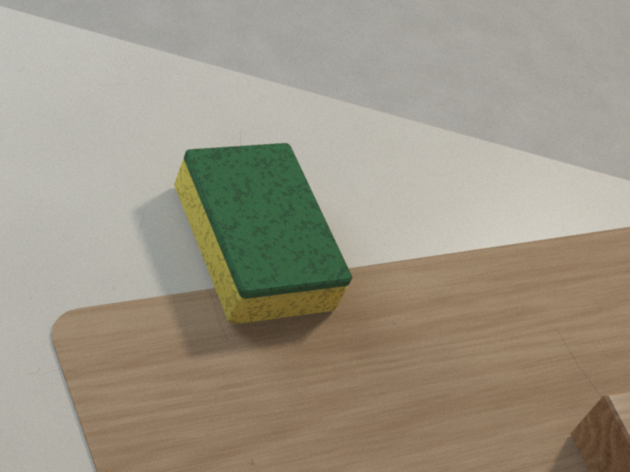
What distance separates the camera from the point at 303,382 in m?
0.587

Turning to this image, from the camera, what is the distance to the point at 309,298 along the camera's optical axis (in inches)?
23.63

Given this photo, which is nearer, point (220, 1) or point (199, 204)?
point (199, 204)

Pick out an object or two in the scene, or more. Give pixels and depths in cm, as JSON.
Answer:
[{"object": "sponge", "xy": [261, 232], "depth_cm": 60.1}]

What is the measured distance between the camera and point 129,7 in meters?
1.782

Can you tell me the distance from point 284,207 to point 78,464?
6.36 inches

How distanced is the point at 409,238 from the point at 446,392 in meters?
0.095

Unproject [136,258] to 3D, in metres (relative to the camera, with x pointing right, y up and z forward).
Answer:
(-0.083, -0.010, 0.605)

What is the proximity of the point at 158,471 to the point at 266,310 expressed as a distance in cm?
9.7

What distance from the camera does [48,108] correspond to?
25.52 inches

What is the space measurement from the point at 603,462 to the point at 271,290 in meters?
0.172

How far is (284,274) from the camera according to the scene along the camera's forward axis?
0.590 meters

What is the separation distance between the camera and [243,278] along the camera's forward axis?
1.903 feet

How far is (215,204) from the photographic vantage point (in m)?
0.604

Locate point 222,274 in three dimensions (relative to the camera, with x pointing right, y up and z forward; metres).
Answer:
(-0.042, -0.018, 0.594)

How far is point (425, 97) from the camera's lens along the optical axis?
1.859 m

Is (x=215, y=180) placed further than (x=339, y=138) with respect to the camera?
No

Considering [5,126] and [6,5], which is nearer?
[5,126]
